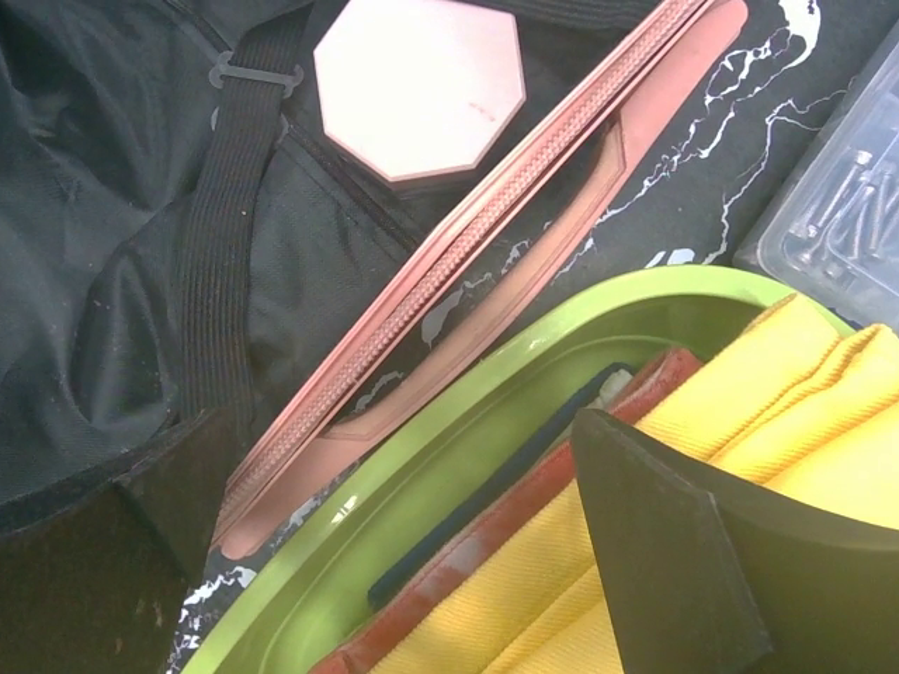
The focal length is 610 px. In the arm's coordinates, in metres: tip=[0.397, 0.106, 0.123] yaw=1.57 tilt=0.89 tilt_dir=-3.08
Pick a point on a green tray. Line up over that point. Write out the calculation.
Green tray: pixel (687, 305)
Going straight down, the gripper lands at: (410, 408)
Error right in the image: about 0.084 m
Error up in the image: about 0.030 m
Image right, in the arm's axes = (cos(yaw), sin(yaw)) = (cos(1.57), sin(1.57)) = (0.001, 1.000)
Image up, in the arm's axes = (-sin(yaw), cos(yaw)) = (-1.000, 0.001)
Move = error right * image right + error up * image up = 0.084 * (0.001, 1.000) + 0.030 * (-1.000, 0.001) = (-0.030, 0.084) m
Target = tip + move = (0.397, 0.106) + (-0.030, 0.084) = (0.367, 0.190) m
Length of the move = sqrt((-0.030)^2 + 0.084^2) = 0.089 m
Already lined up (within 0.02 m)? 0.089 >= 0.02, so no
